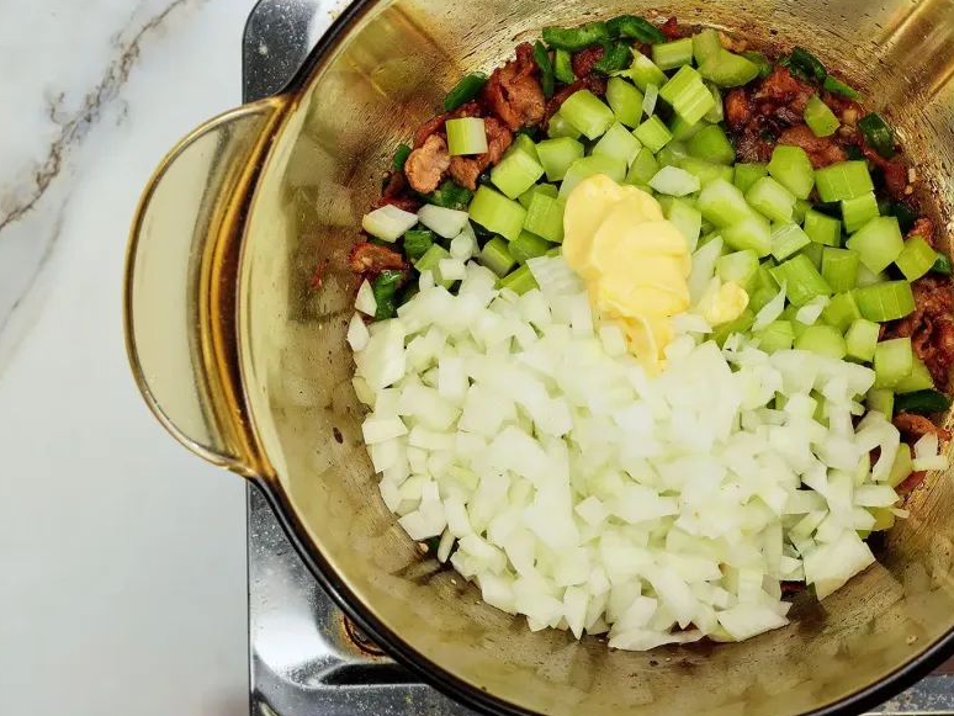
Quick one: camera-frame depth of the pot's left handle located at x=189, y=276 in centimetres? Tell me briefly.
Roughly 38.3 cm from the viewpoint.
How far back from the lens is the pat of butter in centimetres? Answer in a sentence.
The pat of butter sits about 42.5 cm away.
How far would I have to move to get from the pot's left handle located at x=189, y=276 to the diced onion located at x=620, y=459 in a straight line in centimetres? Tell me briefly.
Around 13.8 cm, point to point.
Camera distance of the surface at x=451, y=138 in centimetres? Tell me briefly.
Depth: 45.7 cm.
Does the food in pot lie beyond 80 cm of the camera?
Nope
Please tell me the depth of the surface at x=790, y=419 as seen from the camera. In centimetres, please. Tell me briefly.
Estimated at 43.7 cm.
